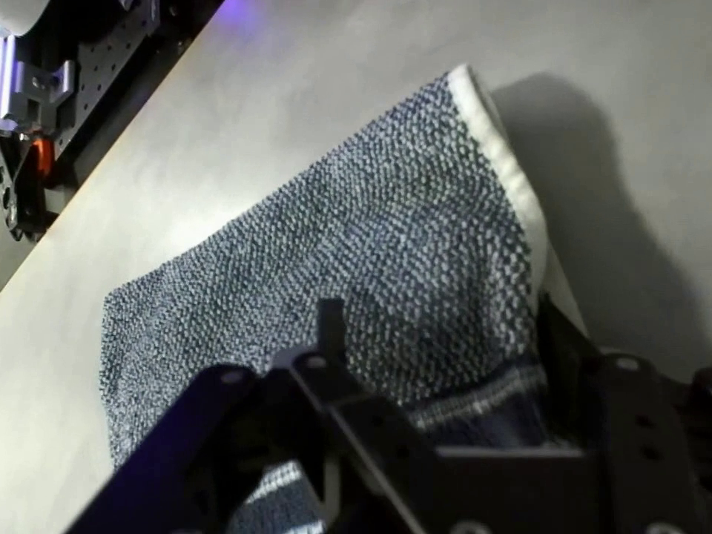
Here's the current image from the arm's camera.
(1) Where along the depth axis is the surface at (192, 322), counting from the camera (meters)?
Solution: The range from the camera to the surface at (192, 322) is 0.232 m.
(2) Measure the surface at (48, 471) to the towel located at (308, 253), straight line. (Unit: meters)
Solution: The Euclidean distance from the surface at (48, 471) to the towel located at (308, 253) measures 0.314 m.
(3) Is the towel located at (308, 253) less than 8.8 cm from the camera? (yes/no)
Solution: No
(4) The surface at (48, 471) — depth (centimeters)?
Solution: The surface at (48, 471) sits 39.0 cm from the camera.
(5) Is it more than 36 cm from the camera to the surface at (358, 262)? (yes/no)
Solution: No
